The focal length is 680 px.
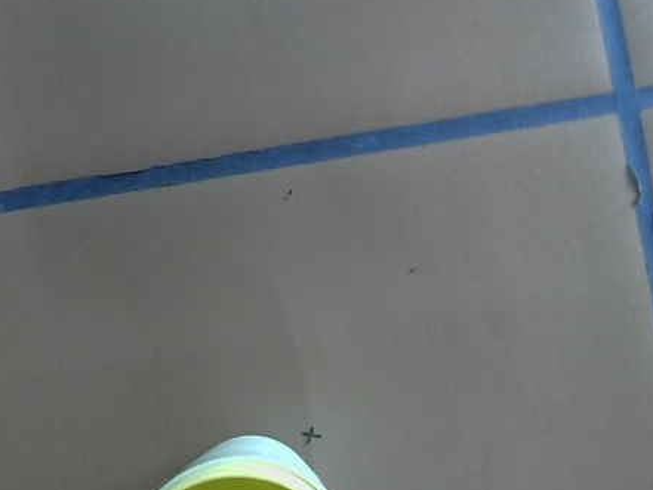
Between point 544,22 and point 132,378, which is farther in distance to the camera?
point 544,22

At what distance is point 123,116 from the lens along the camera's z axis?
30.4cm

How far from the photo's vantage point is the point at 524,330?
311 millimetres

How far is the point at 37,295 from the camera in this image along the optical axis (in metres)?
0.296

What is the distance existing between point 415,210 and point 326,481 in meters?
0.126

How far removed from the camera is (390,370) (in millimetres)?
306

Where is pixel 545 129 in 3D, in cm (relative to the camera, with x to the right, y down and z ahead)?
(9.9, -5.2, 31.7)

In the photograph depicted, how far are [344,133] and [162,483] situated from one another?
175mm

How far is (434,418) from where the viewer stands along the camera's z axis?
306 mm

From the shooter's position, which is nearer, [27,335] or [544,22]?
[27,335]

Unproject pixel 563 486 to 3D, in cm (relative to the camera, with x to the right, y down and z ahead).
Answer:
(10.4, 10.6, 30.9)

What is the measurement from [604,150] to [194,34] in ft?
0.634

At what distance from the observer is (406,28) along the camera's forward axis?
31.5 cm

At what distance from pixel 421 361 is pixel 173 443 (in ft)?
0.376

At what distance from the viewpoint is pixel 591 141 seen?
31.8 centimetres

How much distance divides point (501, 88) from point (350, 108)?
0.228 feet

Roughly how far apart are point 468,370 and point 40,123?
0.221 meters

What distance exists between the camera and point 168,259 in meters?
0.302

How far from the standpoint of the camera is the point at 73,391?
29.5 cm

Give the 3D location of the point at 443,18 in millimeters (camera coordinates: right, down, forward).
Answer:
(53, -104, 316)
